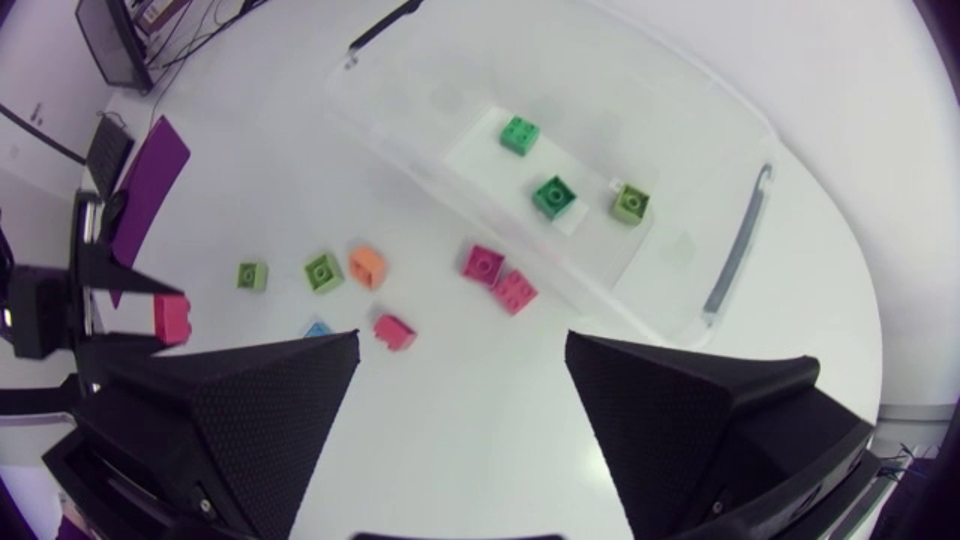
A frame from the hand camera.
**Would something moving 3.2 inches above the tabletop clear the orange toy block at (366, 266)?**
Yes

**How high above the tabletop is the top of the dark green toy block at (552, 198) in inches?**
It reaches 0.8 inches.

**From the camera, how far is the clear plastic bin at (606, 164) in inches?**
Roughly 12.8 inches from the viewpoint.

